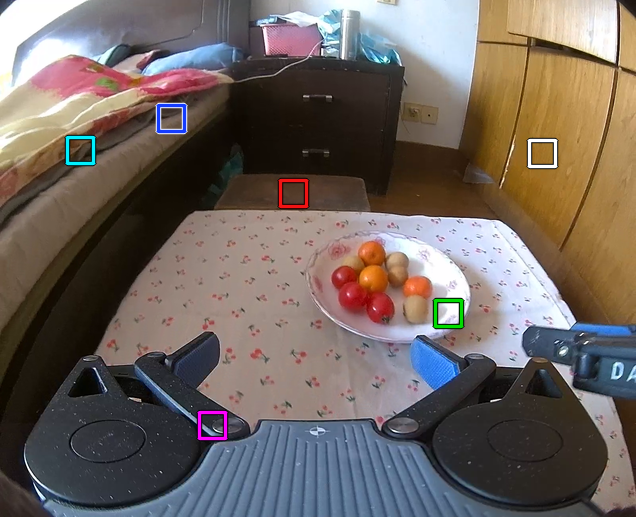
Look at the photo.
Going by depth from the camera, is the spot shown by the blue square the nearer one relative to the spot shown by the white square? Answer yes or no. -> Yes.
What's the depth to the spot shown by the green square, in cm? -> 29.5 cm from the camera.
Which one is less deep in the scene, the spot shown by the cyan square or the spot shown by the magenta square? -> I'd say the spot shown by the magenta square.
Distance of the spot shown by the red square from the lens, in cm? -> I'd estimate 54.5 cm.
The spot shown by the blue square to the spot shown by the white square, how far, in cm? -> About 106.1 cm, straight-line.
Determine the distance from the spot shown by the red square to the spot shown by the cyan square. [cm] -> Best guess: 38.2 cm.
